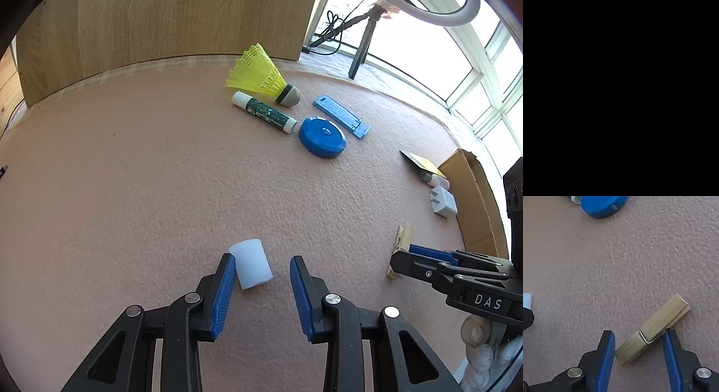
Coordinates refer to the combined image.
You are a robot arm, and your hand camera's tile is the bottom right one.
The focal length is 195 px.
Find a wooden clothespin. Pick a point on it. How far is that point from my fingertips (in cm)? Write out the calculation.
Where the fingertips would meet: pixel (639, 339), depth ≈ 12.9 cm
Wooden clothespin: pixel (653, 329), depth ≈ 12.2 cm
Ahead = object depth - fingertip depth = 12.2 - 12.9 = -0.7 cm
Right of the fingertips ≈ 0.9 cm
Down from the fingertips ≈ -0.8 cm
Straight-line distance = √(ahead² + right² + down²) = √((-0.7)² + 0.9² + (-0.8)²) = 1.4 cm
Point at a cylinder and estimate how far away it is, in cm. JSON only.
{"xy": [523, 301], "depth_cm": 17.8}
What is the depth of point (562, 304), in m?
0.17
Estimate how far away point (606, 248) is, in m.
0.17
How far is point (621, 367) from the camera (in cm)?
13.2
